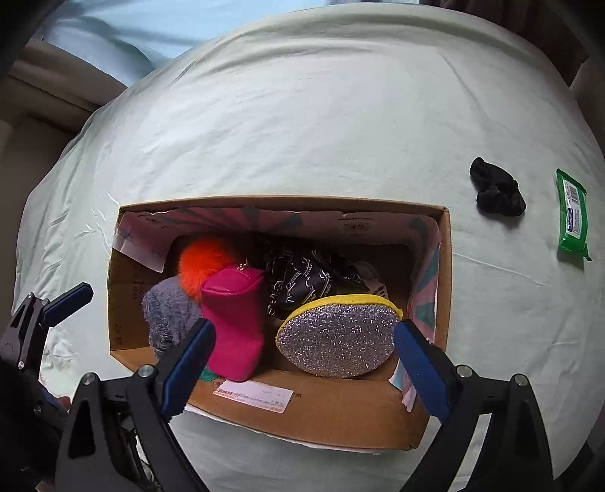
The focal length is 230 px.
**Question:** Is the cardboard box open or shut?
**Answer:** Open at the top

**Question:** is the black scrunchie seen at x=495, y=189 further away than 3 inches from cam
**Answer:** Yes.

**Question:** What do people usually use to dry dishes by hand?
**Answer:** A dish towel

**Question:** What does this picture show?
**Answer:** It shows a cardboard box holding pouches and soft items on a pale cloth, with black and blue gripper parts at the bottom of the view.

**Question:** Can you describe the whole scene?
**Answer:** A cardboard box sits on a pale green cloth surface, holding a bright pink pouch, a glittery silver item with yellow trim, a fluffy orange ball and some fabric. To the right of the box lie a bunched black item and a small green packet. Black gripper arms with blue pads reach in from the lower edge.

